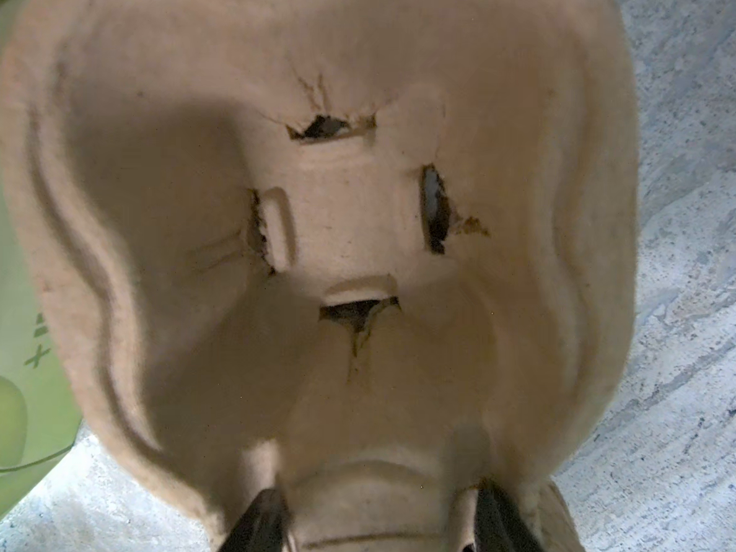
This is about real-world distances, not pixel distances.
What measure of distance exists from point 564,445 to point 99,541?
21.9 centimetres

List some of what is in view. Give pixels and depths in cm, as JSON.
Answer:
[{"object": "brown moulded-pulp cup carrier", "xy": [344, 199], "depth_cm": 10.7}]

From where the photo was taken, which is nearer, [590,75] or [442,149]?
[590,75]

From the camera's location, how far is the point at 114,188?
0.250ft

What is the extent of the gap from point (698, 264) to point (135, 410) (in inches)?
6.76

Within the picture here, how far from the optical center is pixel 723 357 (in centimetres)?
15.0

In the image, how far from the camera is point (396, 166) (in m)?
0.10

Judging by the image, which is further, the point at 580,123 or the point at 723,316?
the point at 723,316

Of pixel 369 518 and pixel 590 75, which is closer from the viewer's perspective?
pixel 590 75

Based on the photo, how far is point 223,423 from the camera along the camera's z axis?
91mm

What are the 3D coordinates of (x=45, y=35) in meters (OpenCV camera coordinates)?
(-0.049, -0.034, 0.064)

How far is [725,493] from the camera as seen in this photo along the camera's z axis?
0.17 m

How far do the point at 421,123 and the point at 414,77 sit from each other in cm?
1.2

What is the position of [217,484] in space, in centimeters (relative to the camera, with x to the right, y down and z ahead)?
(-3.1, 4.0, 8.7)

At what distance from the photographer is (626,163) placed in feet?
0.21

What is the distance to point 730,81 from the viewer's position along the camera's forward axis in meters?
0.12

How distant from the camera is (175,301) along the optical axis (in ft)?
0.28

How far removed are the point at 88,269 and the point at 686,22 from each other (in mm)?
166
